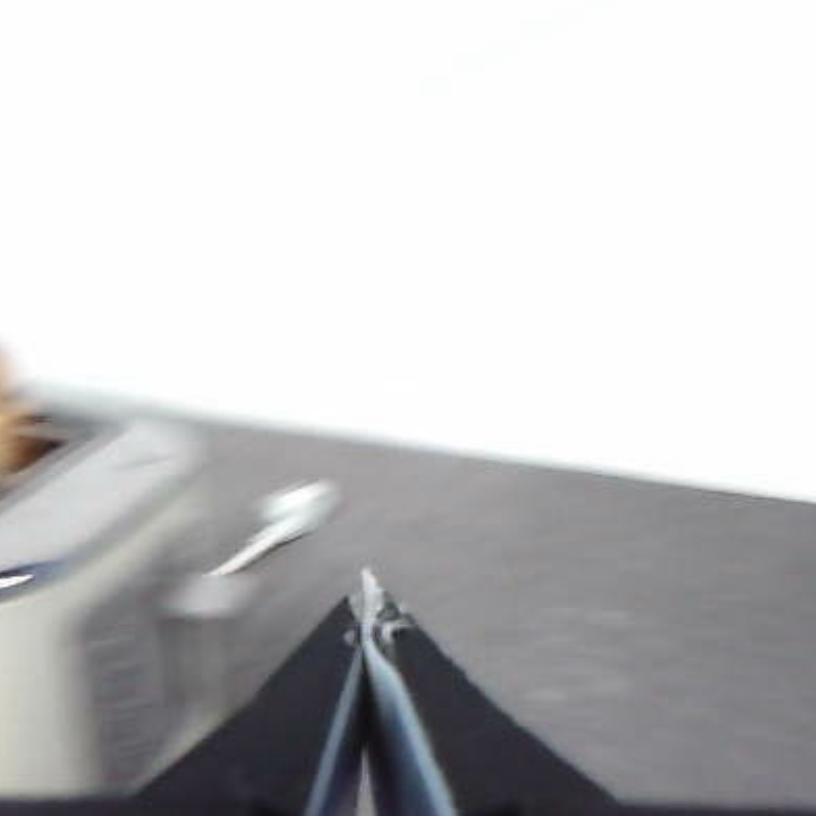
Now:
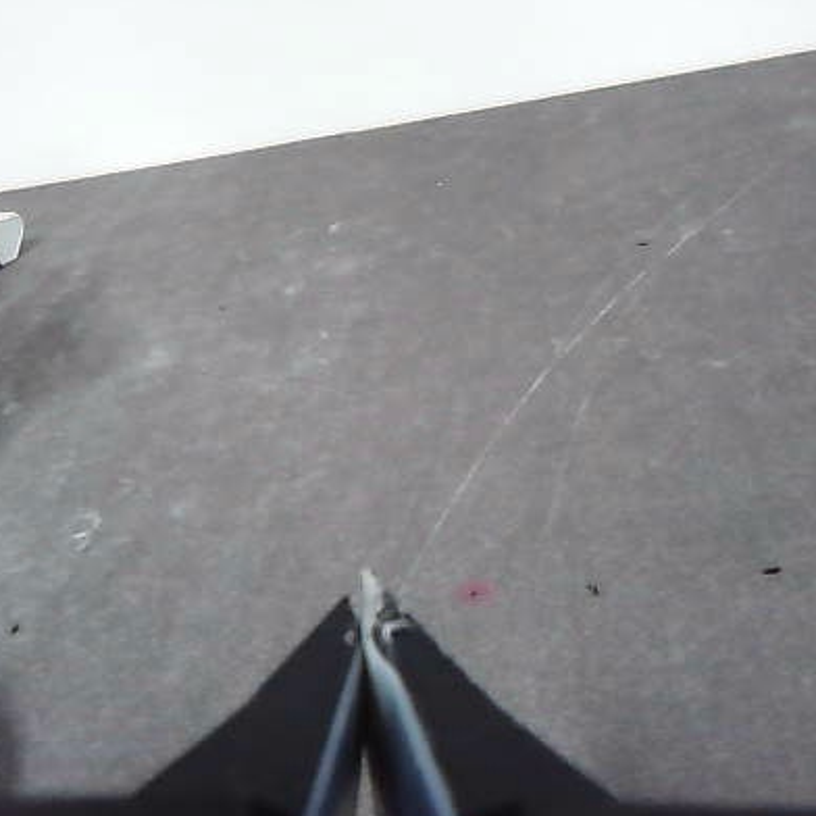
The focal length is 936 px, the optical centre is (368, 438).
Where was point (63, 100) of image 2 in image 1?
[381, 379]
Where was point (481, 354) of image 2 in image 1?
out of view
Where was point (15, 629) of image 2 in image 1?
out of view
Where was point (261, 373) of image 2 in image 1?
hidden
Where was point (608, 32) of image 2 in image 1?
out of view
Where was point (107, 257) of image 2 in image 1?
[382, 569]
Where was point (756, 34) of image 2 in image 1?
out of view
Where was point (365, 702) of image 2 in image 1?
on the gripper
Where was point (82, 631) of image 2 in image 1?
out of view
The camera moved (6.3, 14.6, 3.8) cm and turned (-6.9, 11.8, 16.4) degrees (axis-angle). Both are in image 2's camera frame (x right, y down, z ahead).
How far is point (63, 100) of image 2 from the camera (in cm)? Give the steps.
In image 1: (381, 379)
Lens distortion: small
With the camera's turn undone = (381, 379) rotated by (6.9, -11.8, -16.4) degrees = (153, 290)
Parallax in y = 290 - 100 = 190 px
Pixels from centre = 290 - 438 = -148 px
Depth = (focal length · move down - pixels from centre · move ahead) / parallax = (936 · 14.6 - (-148) · 3.8) / 190 = (13665.6 - (-562.4)) / 190 = 14228 / 190 = 74.9 cm
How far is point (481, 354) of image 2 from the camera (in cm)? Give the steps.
In image 1: out of view, so can't triangulate
Estimated depth ≈ 42.6 cm
